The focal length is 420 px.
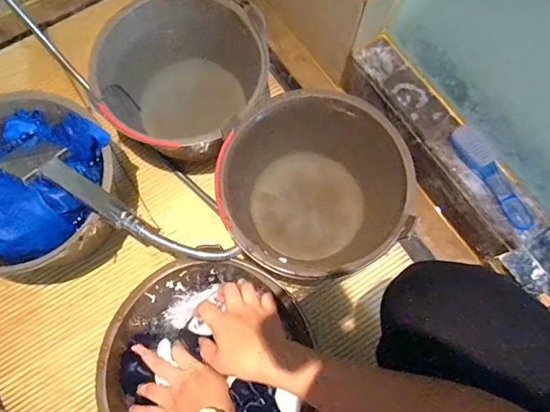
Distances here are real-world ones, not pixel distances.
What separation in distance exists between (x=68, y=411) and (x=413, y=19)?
0.85 m

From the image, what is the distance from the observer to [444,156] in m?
0.70

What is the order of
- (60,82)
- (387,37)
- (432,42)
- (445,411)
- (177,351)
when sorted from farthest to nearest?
(60,82) → (387,37) → (432,42) → (177,351) → (445,411)

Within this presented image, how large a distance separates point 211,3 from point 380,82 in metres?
0.32

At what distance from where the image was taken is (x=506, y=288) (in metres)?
0.46

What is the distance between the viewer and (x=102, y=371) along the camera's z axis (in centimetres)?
50.9

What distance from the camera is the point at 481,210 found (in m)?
0.69

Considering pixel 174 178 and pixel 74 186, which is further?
pixel 174 178

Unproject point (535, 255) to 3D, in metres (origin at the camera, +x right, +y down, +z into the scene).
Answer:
(0.451, 0.087, 0.745)

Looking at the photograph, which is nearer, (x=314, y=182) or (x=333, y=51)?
(x=314, y=182)

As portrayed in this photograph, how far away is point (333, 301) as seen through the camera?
0.72 metres

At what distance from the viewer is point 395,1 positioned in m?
0.70

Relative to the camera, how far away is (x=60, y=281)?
724 mm

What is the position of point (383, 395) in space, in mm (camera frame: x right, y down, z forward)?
(101, 177, 396)

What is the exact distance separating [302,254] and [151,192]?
1.002 ft

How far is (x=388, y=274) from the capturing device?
2.459 ft

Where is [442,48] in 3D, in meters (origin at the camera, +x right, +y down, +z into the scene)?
(0.266, -0.252, 0.680)

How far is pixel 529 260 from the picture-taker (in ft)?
2.38

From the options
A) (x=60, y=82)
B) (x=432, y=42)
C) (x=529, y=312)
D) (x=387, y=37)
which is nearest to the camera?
(x=529, y=312)

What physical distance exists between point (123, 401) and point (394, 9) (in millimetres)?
727

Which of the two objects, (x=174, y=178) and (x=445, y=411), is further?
(x=174, y=178)

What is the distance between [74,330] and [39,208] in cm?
25.2

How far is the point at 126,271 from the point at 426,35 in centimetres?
64.9
